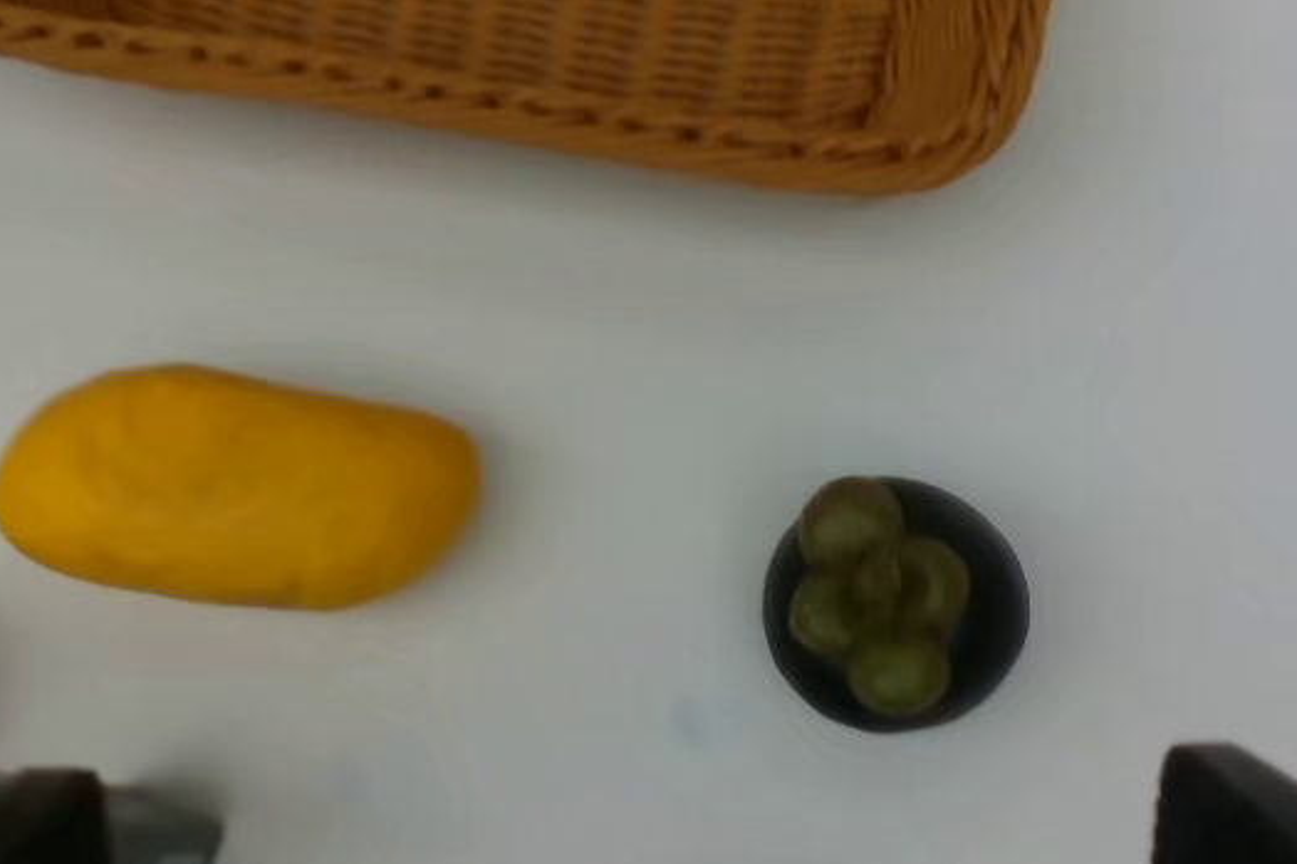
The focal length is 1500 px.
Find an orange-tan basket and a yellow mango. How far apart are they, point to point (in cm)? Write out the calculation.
Orange-tan basket: at (773, 18), depth ≈ 45.9 cm
Yellow mango: at (179, 481), depth ≈ 37.6 cm
Gap across the image ≈ 21.0 cm
Depth gap = 45.9 - 37.6 = 8.3 cm
Straight-line distance = sqrt(gap across the image^2 + depth gap^2) = sqrt(21.0^2 + 8.3^2) = 22.6 cm
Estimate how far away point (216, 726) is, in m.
0.407
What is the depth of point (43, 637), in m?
0.413
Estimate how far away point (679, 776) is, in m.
0.402
